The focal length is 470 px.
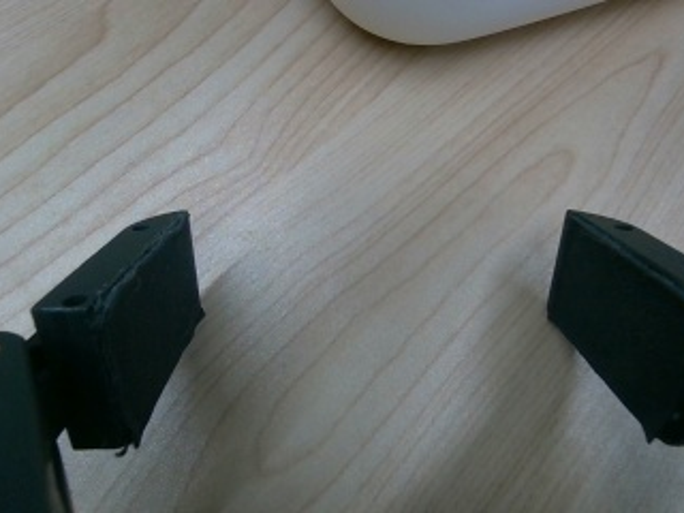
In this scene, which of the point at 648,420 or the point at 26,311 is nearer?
the point at 648,420

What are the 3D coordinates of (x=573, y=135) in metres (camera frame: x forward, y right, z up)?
(0.131, 0.066, 0.034)

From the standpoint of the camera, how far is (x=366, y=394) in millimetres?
102

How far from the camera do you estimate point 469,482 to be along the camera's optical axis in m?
0.095

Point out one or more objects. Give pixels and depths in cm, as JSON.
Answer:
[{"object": "bench", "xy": [375, 161], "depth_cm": 12.6}]

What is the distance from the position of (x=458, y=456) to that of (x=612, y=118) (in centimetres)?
10.5

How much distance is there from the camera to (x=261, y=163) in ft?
0.409

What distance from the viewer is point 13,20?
0.468 feet

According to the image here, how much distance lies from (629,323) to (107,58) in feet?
0.488

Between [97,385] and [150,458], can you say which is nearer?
[97,385]

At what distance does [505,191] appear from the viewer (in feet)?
0.403

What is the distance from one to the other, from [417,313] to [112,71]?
112 mm

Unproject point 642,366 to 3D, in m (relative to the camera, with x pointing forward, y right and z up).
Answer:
(0.063, 0.042, -0.015)

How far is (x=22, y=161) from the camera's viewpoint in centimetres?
12.4

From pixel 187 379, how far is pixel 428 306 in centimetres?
5.7

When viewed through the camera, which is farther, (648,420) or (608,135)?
(608,135)

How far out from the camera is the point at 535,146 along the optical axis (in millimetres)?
129

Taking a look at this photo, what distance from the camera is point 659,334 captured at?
6.0cm
